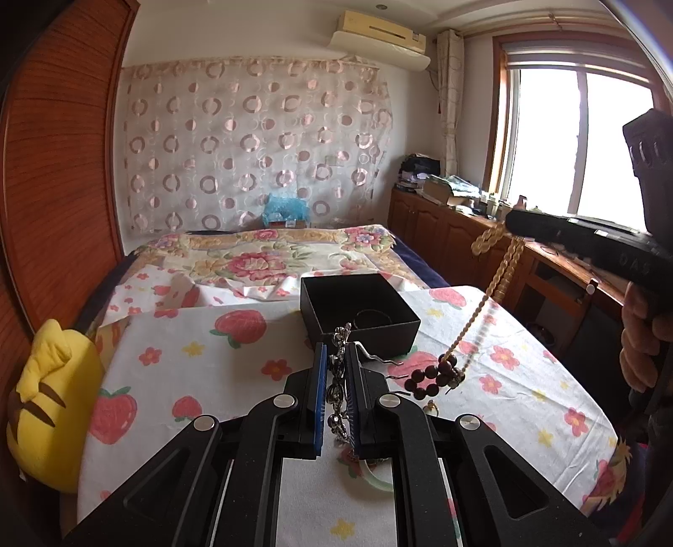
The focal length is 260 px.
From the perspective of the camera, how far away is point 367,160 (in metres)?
2.05

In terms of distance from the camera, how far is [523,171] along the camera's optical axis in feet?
4.93

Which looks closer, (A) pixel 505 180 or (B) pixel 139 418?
(B) pixel 139 418

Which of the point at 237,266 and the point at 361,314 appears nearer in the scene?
the point at 361,314

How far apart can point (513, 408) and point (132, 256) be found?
1465 millimetres

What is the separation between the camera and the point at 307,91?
1.63 metres

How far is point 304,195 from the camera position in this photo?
2.10m

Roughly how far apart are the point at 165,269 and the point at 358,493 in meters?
1.09

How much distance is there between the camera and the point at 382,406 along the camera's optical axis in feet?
0.25

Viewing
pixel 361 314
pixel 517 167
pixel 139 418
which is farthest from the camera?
pixel 517 167

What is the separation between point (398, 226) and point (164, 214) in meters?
2.06

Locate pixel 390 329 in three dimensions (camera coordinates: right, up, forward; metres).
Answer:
(0.064, -0.051, 0.298)

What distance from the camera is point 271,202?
2027 millimetres

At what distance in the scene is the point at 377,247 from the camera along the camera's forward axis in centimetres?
142.1

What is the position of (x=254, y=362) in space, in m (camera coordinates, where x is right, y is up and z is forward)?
(-0.100, -0.094, 0.298)

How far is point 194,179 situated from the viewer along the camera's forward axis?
5.576 ft

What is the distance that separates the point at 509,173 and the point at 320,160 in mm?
1584

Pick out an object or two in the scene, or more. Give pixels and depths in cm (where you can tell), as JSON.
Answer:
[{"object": "gold ring", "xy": [431, 405]}, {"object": "yellow plush toy", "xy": [46, 399]}, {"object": "pale green bangle", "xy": [374, 477]}, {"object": "silver rhinestone hairpin", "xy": [338, 378], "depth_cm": 11.2}, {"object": "necklace", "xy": [500, 269]}, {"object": "bracelet", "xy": [433, 376]}]
